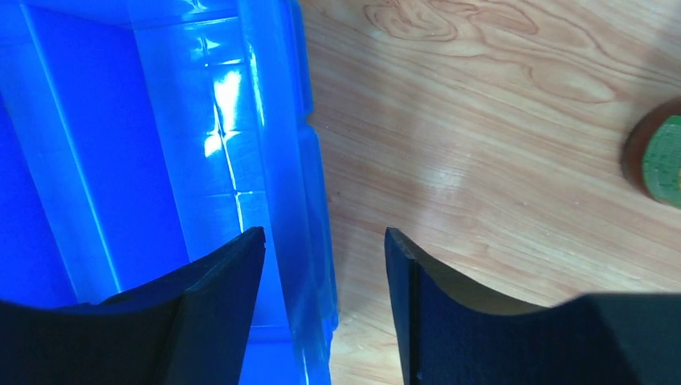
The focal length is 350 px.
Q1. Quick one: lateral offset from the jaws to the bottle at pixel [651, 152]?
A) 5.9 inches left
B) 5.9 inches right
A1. B

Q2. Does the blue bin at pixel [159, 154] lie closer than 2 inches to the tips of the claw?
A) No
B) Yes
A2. A

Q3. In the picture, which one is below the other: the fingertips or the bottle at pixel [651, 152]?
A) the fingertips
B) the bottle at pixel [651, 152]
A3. A

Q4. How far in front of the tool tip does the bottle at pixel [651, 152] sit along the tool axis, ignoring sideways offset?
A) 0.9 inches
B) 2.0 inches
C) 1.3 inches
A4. C

